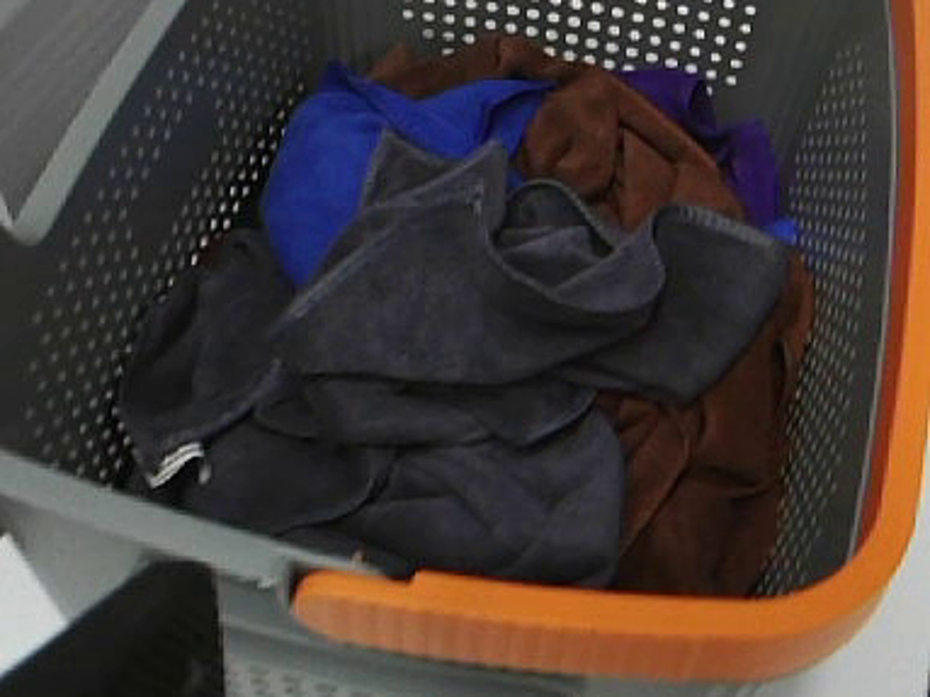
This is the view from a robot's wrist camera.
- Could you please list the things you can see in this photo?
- Cloths, a perforated basket, an orange handle
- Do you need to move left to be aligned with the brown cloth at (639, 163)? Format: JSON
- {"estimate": false}
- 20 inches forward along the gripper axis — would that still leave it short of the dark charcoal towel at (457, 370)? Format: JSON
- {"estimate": false}
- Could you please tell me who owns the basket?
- Sorry, the photo can't show that.
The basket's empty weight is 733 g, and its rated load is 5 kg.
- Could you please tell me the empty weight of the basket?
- It is 733 g.
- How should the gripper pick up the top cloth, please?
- Please pinch a raised fold from above and lift slowly so the other cloths stay in place.
